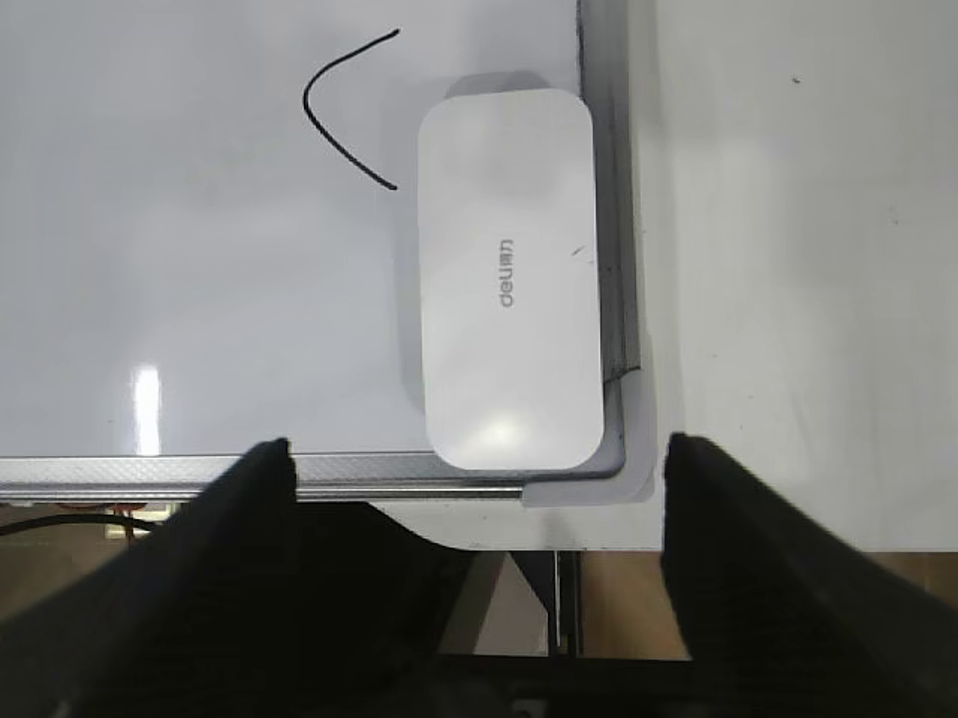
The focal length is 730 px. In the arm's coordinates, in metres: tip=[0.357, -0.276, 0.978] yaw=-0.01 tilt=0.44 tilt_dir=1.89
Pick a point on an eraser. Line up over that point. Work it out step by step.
Eraser: pixel (514, 323)
Going straight down, the gripper lands at: (523, 405)
Offset right in the picture ≈ -0.002 m
Offset up in the picture ≈ 0.027 m
Picture right, in the arm's axes = (cos(yaw), sin(yaw)) = (cos(-0.01), sin(-0.01)) = (1.000, -0.010)
Picture up, in the arm's axes = (-sin(yaw), cos(yaw)) = (0.010, 1.000)
Move = offset right * picture right + offset up * picture up = -0.002 * (1.000, -0.010) + 0.027 * (0.010, 1.000) = (-0.002, 0.027) m
New position = tip + move = (0.357, -0.276) + (-0.002, 0.027) = (0.355, -0.249) m
Distance to move = sqrt((-0.002)^2 + 0.027^2) = 0.027 m
Lined up already (within 0.02 m)? 0.027 >= 0.02, so no
